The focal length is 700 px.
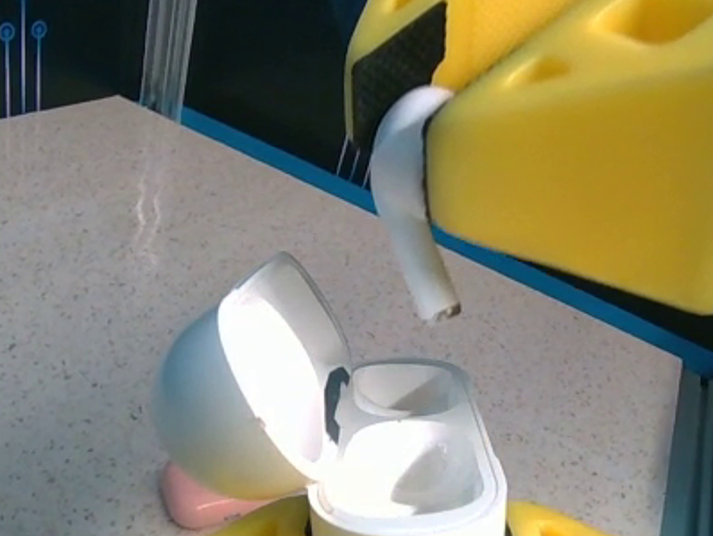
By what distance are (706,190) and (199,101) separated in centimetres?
88.1

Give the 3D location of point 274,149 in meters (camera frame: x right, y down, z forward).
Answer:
(-0.098, -0.144, 0.866)

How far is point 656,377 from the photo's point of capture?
613 millimetres

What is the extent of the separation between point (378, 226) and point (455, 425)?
2.150ft

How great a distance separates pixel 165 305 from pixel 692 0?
494 millimetres

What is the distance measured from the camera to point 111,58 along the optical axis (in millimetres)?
826

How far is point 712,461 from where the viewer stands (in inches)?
21.40

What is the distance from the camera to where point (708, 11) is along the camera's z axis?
73mm

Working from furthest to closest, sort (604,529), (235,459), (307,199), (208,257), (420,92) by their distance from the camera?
(307,199) > (208,257) > (604,529) > (420,92) > (235,459)

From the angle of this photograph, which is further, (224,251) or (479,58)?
(224,251)

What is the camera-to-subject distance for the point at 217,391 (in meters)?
0.066

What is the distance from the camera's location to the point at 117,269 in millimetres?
554

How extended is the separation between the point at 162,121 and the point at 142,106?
4.1 cm

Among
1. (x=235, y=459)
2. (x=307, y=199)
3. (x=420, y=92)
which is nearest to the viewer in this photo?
(x=235, y=459)

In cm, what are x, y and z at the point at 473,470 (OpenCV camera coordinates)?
(1.3, 2.2, 7.5)

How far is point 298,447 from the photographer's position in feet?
0.230

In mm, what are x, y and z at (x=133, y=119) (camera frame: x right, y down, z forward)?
(-251, -168, 811)

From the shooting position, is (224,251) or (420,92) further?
(224,251)

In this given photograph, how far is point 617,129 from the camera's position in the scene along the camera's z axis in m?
0.072

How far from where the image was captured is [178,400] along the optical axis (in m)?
0.068

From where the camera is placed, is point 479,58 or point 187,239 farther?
point 187,239

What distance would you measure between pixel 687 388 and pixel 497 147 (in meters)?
0.651

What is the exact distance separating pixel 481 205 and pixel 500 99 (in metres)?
0.013
